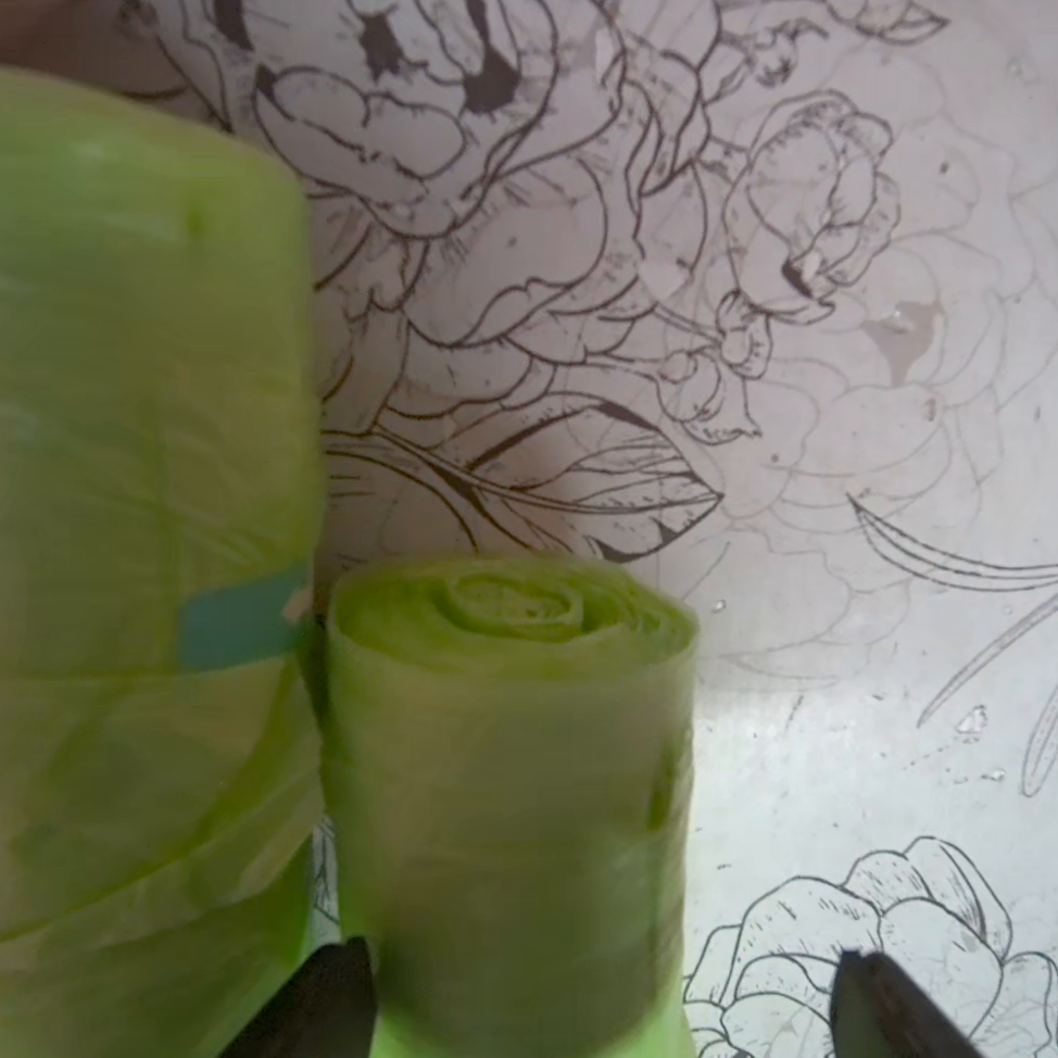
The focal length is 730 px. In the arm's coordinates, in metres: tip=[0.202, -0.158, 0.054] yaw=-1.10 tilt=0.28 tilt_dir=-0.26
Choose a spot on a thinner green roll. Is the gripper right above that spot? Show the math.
Thinner green roll: at (515, 795)
Where the gripper would land: (609, 990)
Error right in the image: about -0.011 m
Error up in the image: about 0.029 m
Image right, in the arm's axes = (cos(yaw), sin(yaw)) = (cos(-1.10), sin(-1.10)) = (0.454, -0.891)
Image up, in the arm's axes = (-sin(yaw), cos(yaw)) = (0.891, 0.454)
Move = error right * image right + error up * image up = -0.011 * (0.454, -0.891) + 0.029 * (0.891, 0.454) = (0.021, 0.023) m
New position = tip + move = (0.202, -0.158) + (0.021, 0.023) = (0.223, -0.135) m
Length of the move = sqrt(0.021^2 + 0.023^2) = 0.031 m
Lined up (within 0.02 m)? 0.031 >= 0.02, so no
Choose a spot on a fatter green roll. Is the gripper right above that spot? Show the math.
Fatter green roll: at (52, 502)
Where the gripper would land: (609, 990)
Error right in the image: about -0.054 m
Error up in the image: about 0.062 m
Image right, in the arm's axes = (cos(yaw), sin(yaw)) = (cos(-1.10), sin(-1.10)) = (0.454, -0.891)
Image up, in the arm's axes = (-sin(yaw), cos(yaw)) = (0.891, 0.454)
Move = error right * image right + error up * image up = -0.054 * (0.454, -0.891) + 0.062 * (0.891, 0.454) = (0.031, 0.076) m
New position = tip + move = (0.202, -0.158) + (0.031, 0.076) = (0.233, -0.082) m
Length of the move = sqrt(0.031^2 + 0.076^2) = 0.082 m
Lined up (within 0.02 m)? 0.082 >= 0.02, so no
